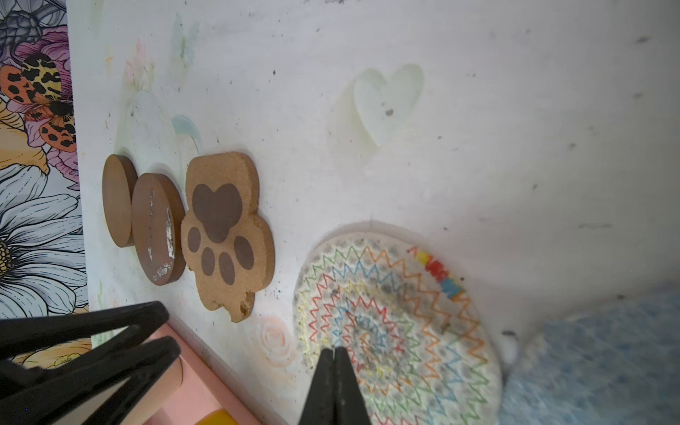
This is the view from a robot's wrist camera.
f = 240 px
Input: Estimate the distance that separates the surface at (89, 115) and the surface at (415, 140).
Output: 50.8 centimeters
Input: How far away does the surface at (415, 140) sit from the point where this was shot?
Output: 10.4 centimeters
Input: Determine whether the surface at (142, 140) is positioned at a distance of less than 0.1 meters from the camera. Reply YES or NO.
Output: NO
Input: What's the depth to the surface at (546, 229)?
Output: 8.2 centimeters
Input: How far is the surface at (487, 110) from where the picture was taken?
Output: 8.9 centimeters
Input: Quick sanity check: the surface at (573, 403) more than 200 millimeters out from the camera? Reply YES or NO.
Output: NO
